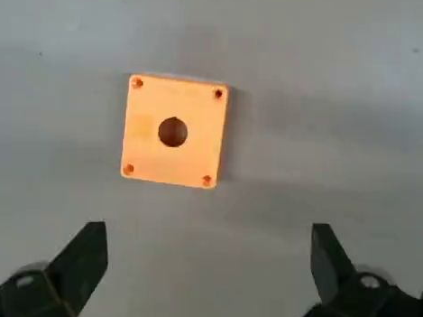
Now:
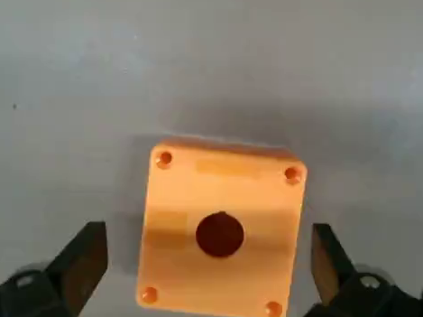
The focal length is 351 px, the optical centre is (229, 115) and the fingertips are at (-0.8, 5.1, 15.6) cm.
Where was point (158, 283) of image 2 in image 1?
[134, 162]
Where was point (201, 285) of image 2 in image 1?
[161, 164]
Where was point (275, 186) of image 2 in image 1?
[208, 100]
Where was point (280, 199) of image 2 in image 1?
[211, 108]
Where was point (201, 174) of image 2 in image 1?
[161, 93]
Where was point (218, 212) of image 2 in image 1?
[172, 117]
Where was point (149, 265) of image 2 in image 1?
[128, 150]
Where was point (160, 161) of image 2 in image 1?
[135, 84]
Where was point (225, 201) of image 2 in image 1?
[176, 110]
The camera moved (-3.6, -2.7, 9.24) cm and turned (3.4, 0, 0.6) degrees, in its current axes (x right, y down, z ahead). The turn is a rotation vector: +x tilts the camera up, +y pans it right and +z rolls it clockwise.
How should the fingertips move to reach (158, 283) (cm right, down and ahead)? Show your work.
Same point in image 1: (134, 162)
Lens distortion: small
Corrected for the turn = (134, 162) rotated by (-3.4, 0, -0.6) degrees = (134, 184)
Disparity in y = 184 - 283 = -99 px
Pixels from centre = 184 - 115 = 69 px
Depth = (focal length * move down - pixels from centre * move ahead) / disparity = (351 * (-2.7) - 69 * 9.24) / (-99) = (-947.7 - 637.56) / (-99) = -1585.26 / (-99) = 16.0 cm
Right of the camera = (x - centre x) * depth / focal length = (158 - 229) * 16.0 / 351 = -3.2 cm
Down from the camera = (y - centre y) * depth / focal length = (283 - 115) * 16.0 / 351 = 7.7 cm
Offset = (right, down, depth) - fingertips = (-3.2, 7.7, 16.0) - (-0.8, 5.1, 15.6) = (-2.4, 2.6, 0.4) cm
Between the fingers? no
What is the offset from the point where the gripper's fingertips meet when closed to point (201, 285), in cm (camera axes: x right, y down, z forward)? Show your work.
Same point in image 1: (161, 164)
Lens distortion: small
Corrected for the turn = (161, 164) rotated by (-3.4, 0, -0.6) degrees = (161, 186)
Disparity in y = 186 - 285 = -99 px
Pixels from centre = 186 - 115 = 71 px
Depth = (focal length * move down - pixels from centre * move ahead) / disparity = (351 * (-2.7) - 71 * 9.24) / (-99) = (-947.7 - 656.04) / (-99) = -1603.74 / (-99) = 16.2 cm
Right of the camera = (x - centre x) * depth / focal length = (201 - 229) * 16.2 / 351 = -1.3 cm
Down from the camera = (y - centre y) * depth / focal length = (285 - 115) * 16.2 / 351 = 7.8 cm
Offset = (right, down, depth) - fingertips = (-1.3, 7.8, 16.2) - (-0.8, 5.1, 15.6) = (-0.5, 2.7, 0.6) cm
Between the fingers? no
